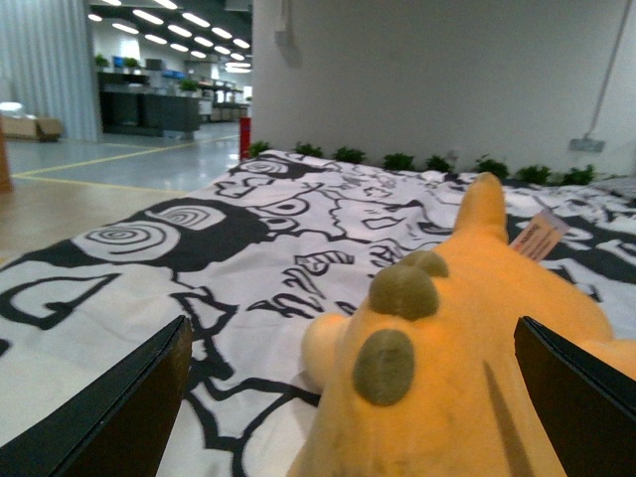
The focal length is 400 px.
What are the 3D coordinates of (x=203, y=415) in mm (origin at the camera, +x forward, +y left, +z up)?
(239, 70, -105)

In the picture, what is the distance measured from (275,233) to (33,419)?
426mm

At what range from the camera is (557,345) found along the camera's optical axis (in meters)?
0.088

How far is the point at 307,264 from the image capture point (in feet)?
1.478

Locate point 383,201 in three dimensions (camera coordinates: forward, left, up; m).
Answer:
(0.838, -0.138, 0.087)

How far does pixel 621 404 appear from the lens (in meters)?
0.071

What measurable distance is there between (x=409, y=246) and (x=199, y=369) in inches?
15.21

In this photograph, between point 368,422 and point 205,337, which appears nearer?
point 368,422

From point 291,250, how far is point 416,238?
0.691 feet

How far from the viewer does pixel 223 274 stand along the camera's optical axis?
0.440 metres

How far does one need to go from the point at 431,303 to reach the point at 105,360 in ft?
0.780

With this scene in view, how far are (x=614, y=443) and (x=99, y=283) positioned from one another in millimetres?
393

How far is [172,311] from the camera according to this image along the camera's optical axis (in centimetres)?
33.5

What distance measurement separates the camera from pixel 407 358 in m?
0.107

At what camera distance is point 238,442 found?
21.5cm

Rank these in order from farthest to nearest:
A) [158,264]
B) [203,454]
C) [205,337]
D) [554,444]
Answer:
[158,264] → [205,337] → [203,454] → [554,444]

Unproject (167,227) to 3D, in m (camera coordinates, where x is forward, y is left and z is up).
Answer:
(0.577, 0.220, 0.023)

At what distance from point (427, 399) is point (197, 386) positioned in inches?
7.86

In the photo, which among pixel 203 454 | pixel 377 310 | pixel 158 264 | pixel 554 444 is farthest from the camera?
pixel 158 264

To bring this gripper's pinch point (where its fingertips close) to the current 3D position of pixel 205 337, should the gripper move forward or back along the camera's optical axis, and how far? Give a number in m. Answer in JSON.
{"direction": "forward", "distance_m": 0.213}

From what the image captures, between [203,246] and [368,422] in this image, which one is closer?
[368,422]

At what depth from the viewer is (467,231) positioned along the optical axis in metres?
0.258

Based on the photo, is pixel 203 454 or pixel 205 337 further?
pixel 205 337

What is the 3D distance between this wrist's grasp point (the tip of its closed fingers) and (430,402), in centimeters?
3.0

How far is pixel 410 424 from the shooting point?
10.0cm

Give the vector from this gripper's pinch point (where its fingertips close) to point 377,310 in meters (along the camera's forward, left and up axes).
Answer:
(0.022, -0.010, 0.002)

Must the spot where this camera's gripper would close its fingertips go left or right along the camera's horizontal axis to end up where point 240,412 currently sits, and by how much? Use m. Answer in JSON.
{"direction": "left", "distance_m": 0.054}
